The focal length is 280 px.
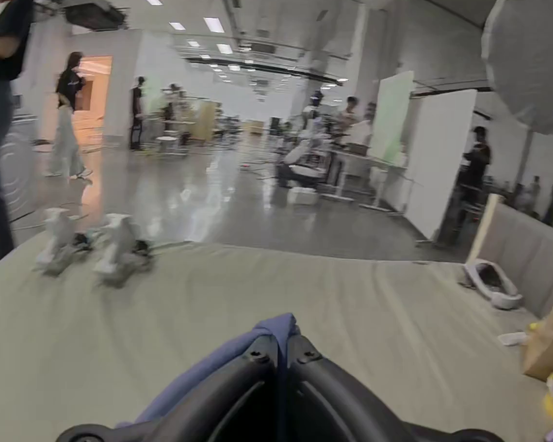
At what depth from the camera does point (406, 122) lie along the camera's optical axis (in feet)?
12.646

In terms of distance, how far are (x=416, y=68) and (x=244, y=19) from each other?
479.4 cm

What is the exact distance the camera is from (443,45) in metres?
5.472

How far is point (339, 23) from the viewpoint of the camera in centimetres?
570.4

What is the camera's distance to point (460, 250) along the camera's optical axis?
2961 millimetres

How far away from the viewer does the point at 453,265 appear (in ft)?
3.695

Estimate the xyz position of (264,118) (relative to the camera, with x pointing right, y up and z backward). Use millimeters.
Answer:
(-325, 2713, -7003)

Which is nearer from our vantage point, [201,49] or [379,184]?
[379,184]

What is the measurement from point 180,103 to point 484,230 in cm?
655.6

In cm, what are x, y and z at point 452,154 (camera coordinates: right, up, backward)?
(192.3, 73.1, -255.9)

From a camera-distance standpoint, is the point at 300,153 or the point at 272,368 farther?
the point at 300,153

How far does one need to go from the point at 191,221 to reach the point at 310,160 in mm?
2526

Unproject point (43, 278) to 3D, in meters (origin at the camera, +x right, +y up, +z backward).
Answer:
(-0.660, -0.162, -0.588)

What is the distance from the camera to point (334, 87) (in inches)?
257.44

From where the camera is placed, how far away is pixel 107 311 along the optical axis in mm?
558

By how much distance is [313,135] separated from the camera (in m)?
4.051

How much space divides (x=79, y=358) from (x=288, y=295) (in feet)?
1.825

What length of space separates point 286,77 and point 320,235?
548.9cm

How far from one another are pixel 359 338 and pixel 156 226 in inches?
83.74

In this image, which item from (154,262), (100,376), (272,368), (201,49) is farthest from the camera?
(201,49)

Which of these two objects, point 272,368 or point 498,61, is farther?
point 498,61

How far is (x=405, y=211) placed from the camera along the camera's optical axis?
3.619 meters

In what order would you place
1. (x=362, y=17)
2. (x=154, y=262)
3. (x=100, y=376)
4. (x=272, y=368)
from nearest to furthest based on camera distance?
(x=272, y=368), (x=100, y=376), (x=154, y=262), (x=362, y=17)
